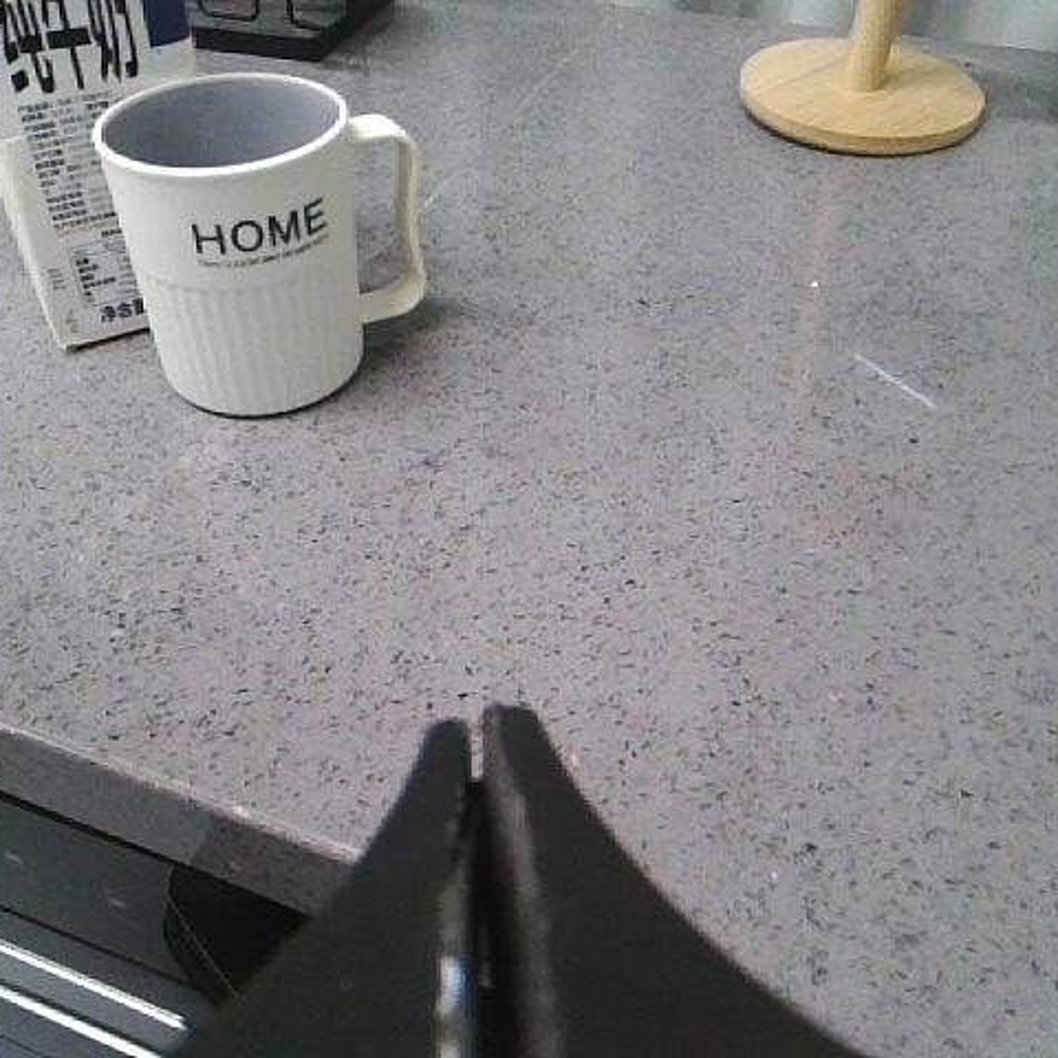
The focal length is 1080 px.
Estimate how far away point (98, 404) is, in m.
0.404
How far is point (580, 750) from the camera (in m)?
0.287
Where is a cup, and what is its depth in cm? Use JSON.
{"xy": [230, 175], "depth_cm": 33.0}
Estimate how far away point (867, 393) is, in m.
0.402
